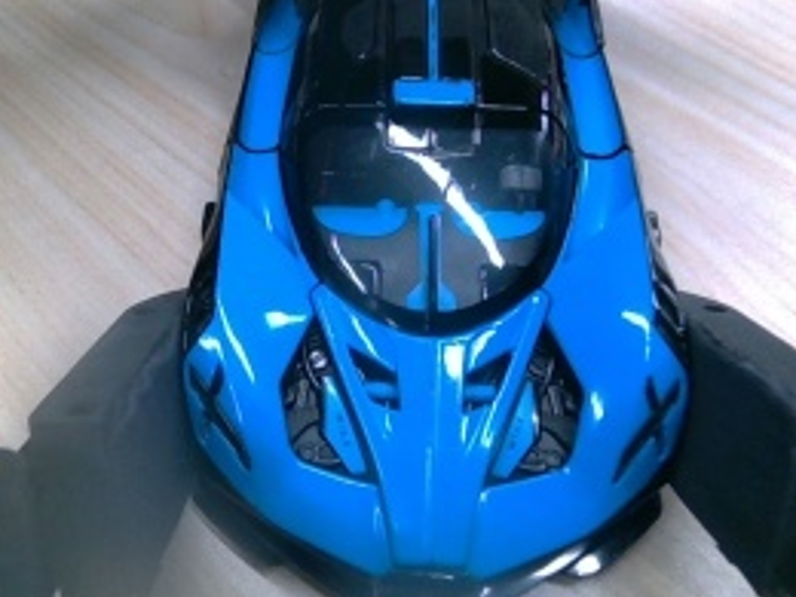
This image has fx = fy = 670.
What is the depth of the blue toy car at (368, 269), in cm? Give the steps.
Physical span ≈ 5.7 cm
Edge pixels: (197, 269), (665, 269)
Span in pixels = 665 - 197 = 468 px
Distance = focal length × physical span / span in pixels = 670 × 5.7 / 468 = 8.2 cm
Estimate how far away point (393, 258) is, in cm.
7.9
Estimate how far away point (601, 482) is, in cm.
7.1
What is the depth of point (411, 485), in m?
0.071
